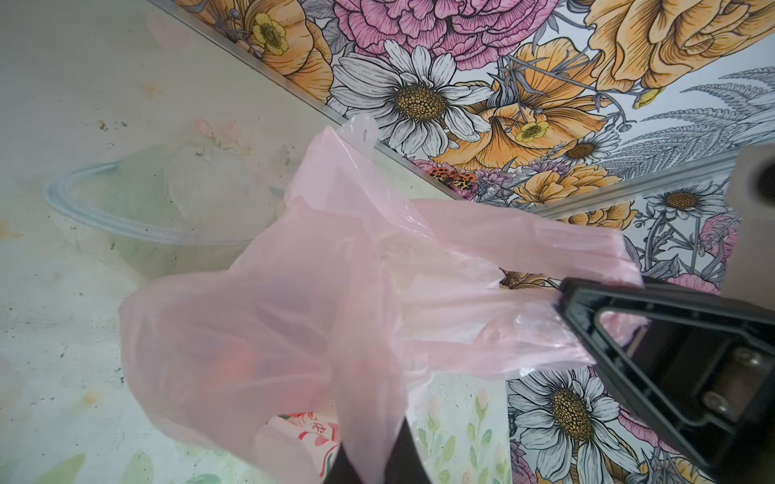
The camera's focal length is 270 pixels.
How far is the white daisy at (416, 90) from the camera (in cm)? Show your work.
Physical size ≈ 22.5 cm
Opposite edges: (380, 139), (445, 54)
Apparent size = √((445 - 380)² + (139 - 54)²) = 107 px
Depth = focal length · physical size / apparent size = 270 · 22.5 / 107 = 56.8 cm
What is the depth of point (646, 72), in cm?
45.9
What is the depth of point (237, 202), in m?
0.40
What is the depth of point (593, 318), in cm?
11.8
